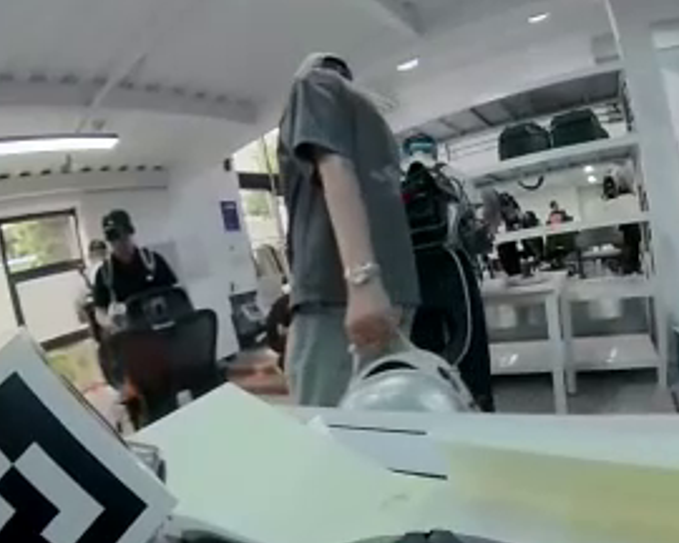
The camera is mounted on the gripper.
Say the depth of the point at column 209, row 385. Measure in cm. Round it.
Approximately 187 cm.

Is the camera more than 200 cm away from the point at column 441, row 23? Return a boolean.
true

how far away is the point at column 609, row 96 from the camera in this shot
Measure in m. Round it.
2.01 m, roughly.

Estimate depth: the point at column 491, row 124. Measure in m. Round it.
The point at column 491, row 124 sits about 2.54 m away.

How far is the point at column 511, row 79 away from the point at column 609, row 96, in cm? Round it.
approx 507 cm

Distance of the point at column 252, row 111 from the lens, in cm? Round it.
Close to 395 cm.

